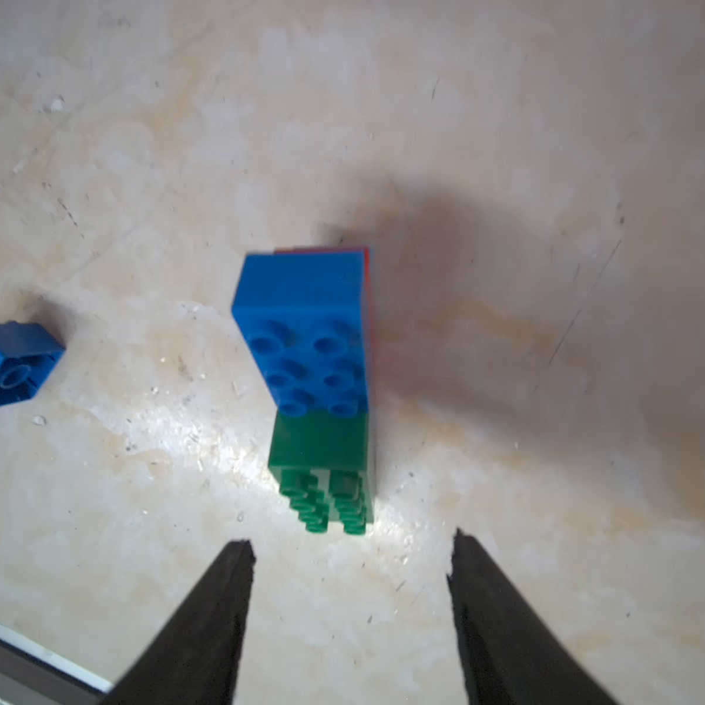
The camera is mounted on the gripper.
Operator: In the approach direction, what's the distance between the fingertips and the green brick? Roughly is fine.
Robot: About 3 cm along the axis.
